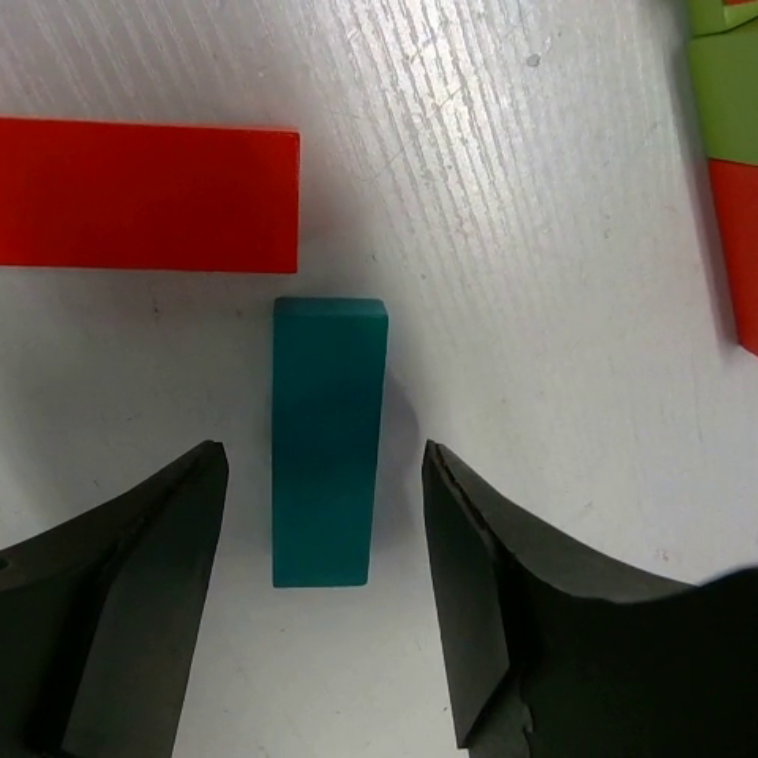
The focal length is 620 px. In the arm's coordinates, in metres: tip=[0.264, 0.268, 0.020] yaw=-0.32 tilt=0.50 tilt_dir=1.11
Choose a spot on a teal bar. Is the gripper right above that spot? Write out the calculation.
Teal bar: at (329, 343)
Where the gripper would land: (323, 457)
Error right in the image ~ 0.002 m
Error up in the image ~ 0.030 m
Image right, in the arm's axes = (cos(yaw), sin(yaw)) = (cos(-0.32), sin(-0.32)) = (0.949, -0.315)
Image up, in the arm's axes = (-sin(yaw), cos(yaw)) = (0.315, 0.949)
Move = error right * image right + error up * image up = 0.002 * (0.949, -0.315) + 0.030 * (0.315, 0.949) = (0.011, 0.028) m
Target = tip + move = (0.264, 0.268) + (0.011, 0.028) = (0.275, 0.296) m
Length of the move = sqrt(0.011**2 + 0.028**2) = 0.030 m
Lined up (within 0.02 m)? 0.030 >= 0.02, so no
